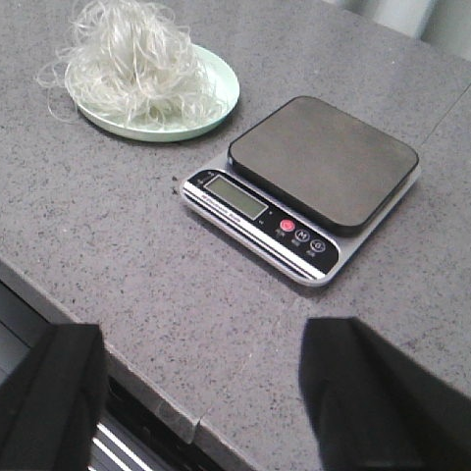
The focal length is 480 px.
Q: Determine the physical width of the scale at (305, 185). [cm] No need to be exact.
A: Around 14 centimeters across.
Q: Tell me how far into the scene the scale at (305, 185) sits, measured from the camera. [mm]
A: 406 millimeters from the camera.
